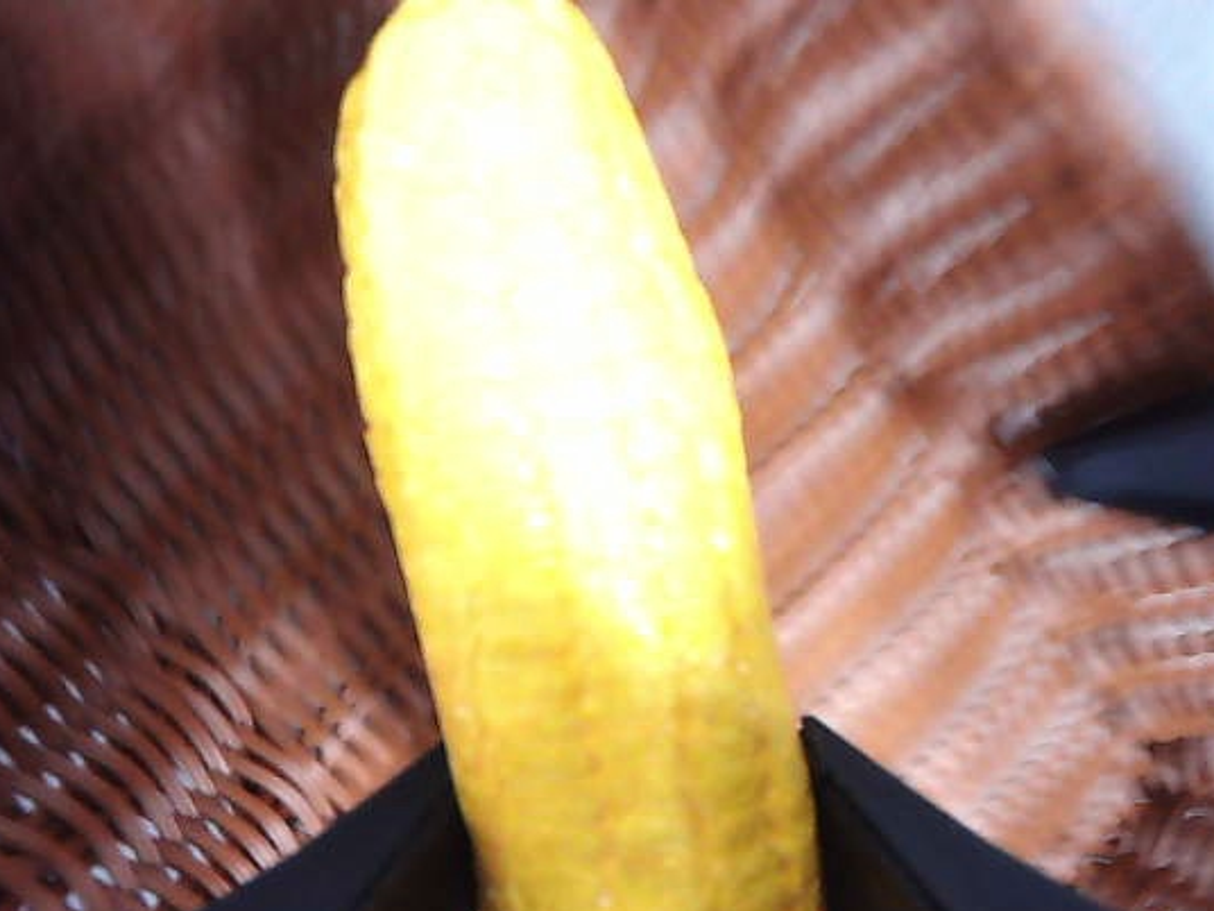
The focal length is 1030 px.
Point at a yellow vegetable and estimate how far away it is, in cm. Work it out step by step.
Position in the image: (580, 545)
Endpoints: (407, 583), (752, 519)
Size in pixels = sqrt((752 - 407)^2 + (583 - 519)^2) = 351 px
Physical size ≈ 3.5 cm
Distance from the camera = focal length * physical size / size in pixels = 1030 * 3.5 / 351 = 10.3 cm
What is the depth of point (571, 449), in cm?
9.5
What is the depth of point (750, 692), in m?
0.102
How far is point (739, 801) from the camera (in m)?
0.100
